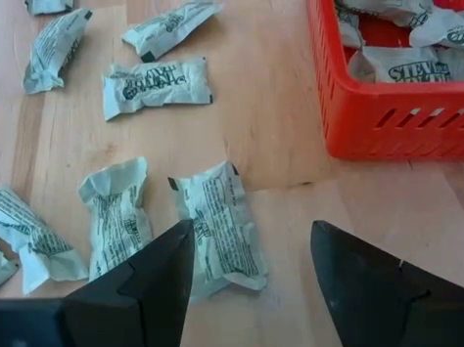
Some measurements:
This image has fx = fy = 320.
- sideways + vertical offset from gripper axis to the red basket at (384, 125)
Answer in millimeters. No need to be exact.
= 43 right and 36 up
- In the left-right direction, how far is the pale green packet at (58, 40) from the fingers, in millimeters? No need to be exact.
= 99 left
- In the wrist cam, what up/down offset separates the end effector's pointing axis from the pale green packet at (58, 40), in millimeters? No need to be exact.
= 67 up
